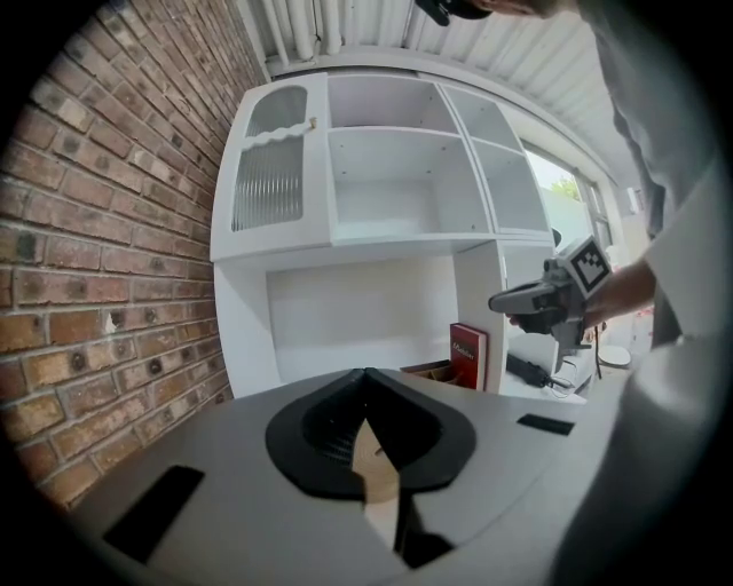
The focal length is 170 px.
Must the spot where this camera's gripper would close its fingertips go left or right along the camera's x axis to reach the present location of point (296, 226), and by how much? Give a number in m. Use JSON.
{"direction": "left", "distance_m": 0.151}

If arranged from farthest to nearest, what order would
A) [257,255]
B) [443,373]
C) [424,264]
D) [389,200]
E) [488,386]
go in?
[424,264], [389,200], [443,373], [488,386], [257,255]

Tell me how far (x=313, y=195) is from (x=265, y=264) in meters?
0.25

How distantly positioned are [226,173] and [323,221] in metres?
0.32

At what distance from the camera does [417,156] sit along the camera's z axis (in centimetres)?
46.9

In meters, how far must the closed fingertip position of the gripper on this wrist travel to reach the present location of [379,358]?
0.61

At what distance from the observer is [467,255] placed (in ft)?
1.66

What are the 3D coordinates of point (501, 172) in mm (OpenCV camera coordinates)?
(541, -471, 505)

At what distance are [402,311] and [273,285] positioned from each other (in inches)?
20.94

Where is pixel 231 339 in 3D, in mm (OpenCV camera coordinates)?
(-335, 125, 360)

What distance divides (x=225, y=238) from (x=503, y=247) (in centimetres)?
70.0

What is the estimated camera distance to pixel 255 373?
431mm

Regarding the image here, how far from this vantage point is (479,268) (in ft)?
1.50

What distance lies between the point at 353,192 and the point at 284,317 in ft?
1.82

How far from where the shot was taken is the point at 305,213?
1.080 ft

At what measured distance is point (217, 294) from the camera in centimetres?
33.0

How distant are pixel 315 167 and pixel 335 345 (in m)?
0.60

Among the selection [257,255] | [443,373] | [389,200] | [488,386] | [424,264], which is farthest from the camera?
[424,264]

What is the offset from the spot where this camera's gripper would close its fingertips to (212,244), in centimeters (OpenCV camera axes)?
(-36.5, -15.9, 20.8)

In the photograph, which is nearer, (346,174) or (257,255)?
(257,255)

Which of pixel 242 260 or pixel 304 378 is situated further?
pixel 304 378

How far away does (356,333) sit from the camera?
671 mm

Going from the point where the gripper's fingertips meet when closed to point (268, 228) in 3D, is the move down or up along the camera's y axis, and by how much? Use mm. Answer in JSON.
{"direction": "up", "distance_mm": 184}

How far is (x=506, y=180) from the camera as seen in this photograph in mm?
502

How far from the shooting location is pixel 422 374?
524 millimetres

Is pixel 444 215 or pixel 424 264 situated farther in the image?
pixel 424 264

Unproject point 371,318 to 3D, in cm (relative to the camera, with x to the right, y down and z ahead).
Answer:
(2.3, 11.5, 67.5)
